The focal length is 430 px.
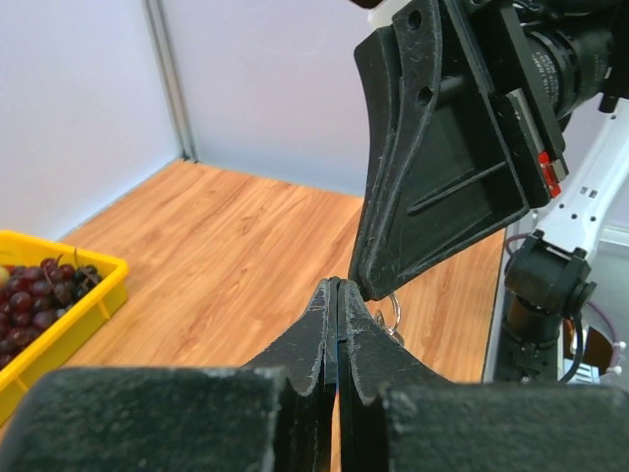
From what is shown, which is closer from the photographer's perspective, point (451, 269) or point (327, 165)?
point (451, 269)

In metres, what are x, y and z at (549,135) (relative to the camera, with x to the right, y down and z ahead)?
(0.096, -0.041, 0.170)

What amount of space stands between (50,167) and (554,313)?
790mm

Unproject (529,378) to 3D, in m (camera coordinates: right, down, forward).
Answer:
(0.251, 0.166, 0.486)

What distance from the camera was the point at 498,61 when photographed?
0.575ft

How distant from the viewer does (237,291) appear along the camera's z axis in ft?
2.112

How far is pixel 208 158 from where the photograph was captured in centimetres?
103.8

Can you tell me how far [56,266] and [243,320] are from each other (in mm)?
248

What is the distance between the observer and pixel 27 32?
0.668 m

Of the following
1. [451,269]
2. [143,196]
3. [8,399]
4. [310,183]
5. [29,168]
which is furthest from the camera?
[310,183]

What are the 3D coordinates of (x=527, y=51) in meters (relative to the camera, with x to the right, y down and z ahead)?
(0.086, -0.074, 0.169)

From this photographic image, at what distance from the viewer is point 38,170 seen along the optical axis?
73.0 cm

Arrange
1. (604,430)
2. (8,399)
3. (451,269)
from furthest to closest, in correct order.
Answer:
(451,269)
(8,399)
(604,430)

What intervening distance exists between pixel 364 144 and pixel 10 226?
616 mm

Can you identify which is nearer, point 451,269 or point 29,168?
point 451,269

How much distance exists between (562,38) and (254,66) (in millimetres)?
726

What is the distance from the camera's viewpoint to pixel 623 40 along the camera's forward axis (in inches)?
8.74

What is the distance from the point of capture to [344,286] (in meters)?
0.137

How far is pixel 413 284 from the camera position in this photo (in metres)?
0.635

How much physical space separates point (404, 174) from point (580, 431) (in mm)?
140

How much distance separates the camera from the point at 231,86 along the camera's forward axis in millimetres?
896

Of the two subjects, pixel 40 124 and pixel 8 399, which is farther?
pixel 40 124

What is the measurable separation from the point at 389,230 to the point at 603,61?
162 mm
